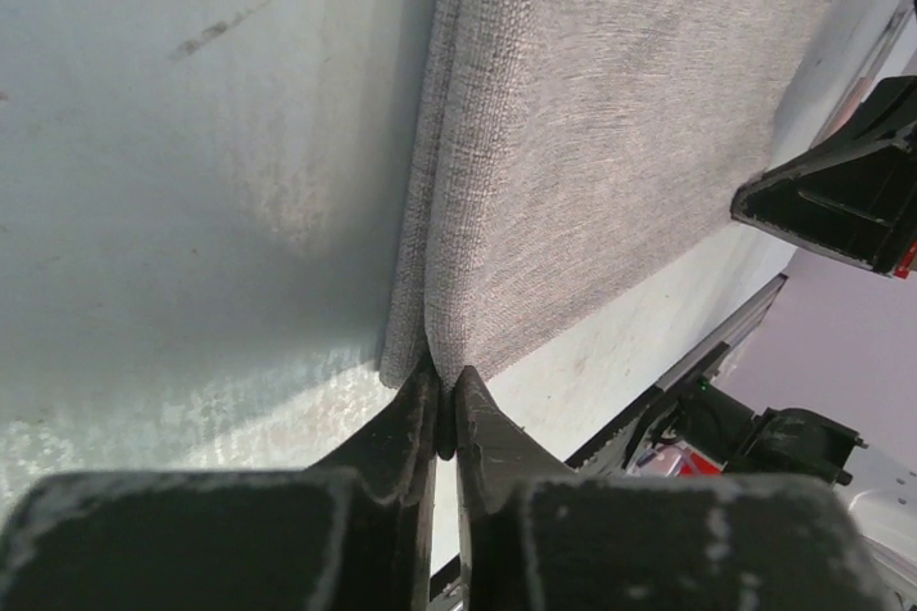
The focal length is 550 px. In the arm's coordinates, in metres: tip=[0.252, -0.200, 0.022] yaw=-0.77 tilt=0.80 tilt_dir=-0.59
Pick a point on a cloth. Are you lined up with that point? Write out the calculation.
Cloth: at (601, 99)
Where the gripper would land if it went straight down: (408, 346)
Offset right in the picture ≈ 0.071 m
Offset up in the picture ≈ 0.052 m
Picture right, in the arm's axes = (cos(yaw), sin(yaw)) = (cos(-0.77), sin(-0.77)) = (0.718, -0.696)
Picture up, in the arm's axes = (-sin(yaw), cos(yaw)) = (0.696, 0.718)
Move = offset right × picture right + offset up × picture up = 0.071 × (0.718, -0.696) + 0.052 × (0.696, 0.718) = (0.087, -0.012) m
New position = tip + move = (0.252, -0.200) + (0.087, -0.012) = (0.339, -0.212) m
Distance to move = √(0.087² + (-0.012)²) = 0.088 m
Lined up (within 0.02 m)? 0.088 ≥ 0.02, so no
